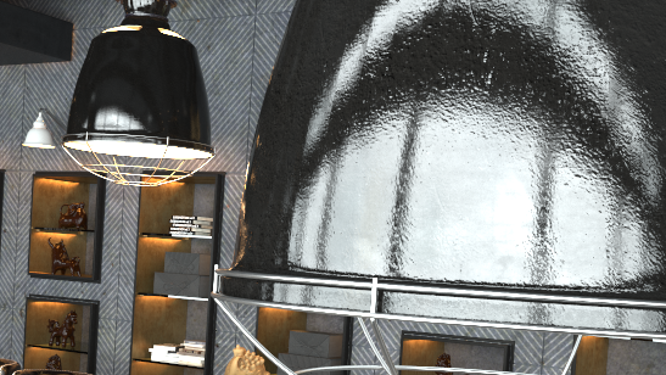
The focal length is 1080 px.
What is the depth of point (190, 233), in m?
7.976
